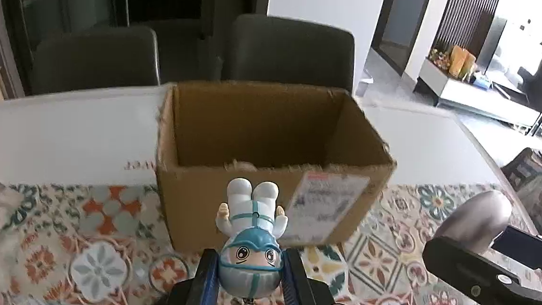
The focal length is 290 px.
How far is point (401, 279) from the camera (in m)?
0.36
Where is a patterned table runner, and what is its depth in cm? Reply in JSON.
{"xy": [88, 256], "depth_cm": 33.2}
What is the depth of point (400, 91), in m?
2.46
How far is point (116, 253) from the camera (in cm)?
34.4
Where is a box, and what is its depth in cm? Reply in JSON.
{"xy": [309, 141], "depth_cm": 42.7}
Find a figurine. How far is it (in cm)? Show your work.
Position in the image: (251, 254)
Edges: (220, 257), (281, 257)
Span in pixels = 281 − 220 = 61 px
Real span ≈ 2.4 cm
Depth = focal length × real span / span in pixels = 290 × 2.4 / 61 = 11.4 cm
